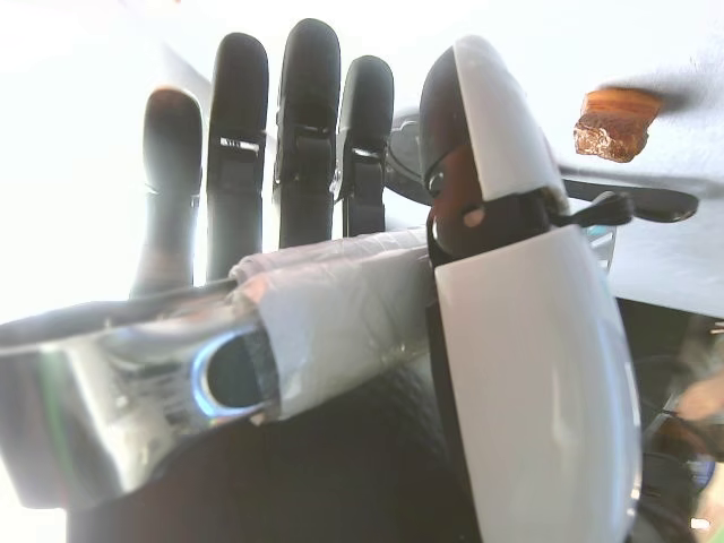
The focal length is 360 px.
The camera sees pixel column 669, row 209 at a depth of 27 centimeters.
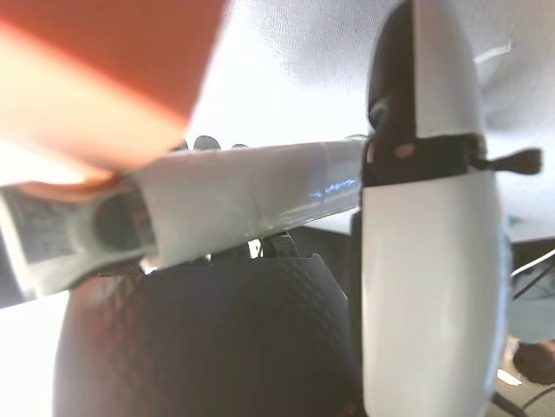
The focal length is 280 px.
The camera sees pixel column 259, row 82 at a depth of 18 centimeters.
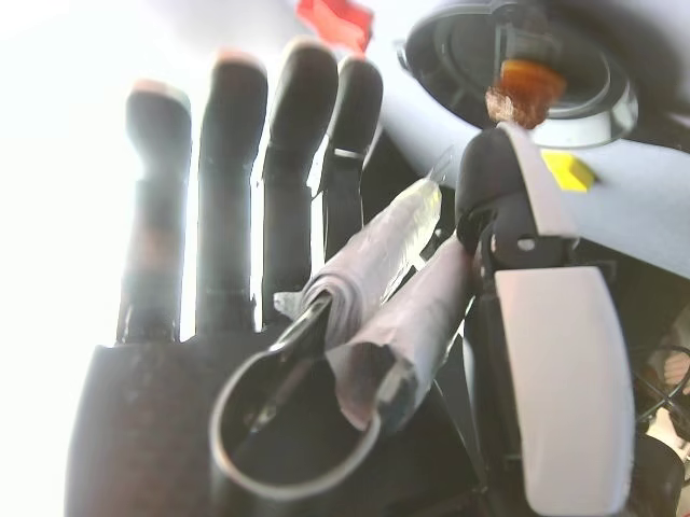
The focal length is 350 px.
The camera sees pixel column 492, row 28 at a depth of 21 centimeters.
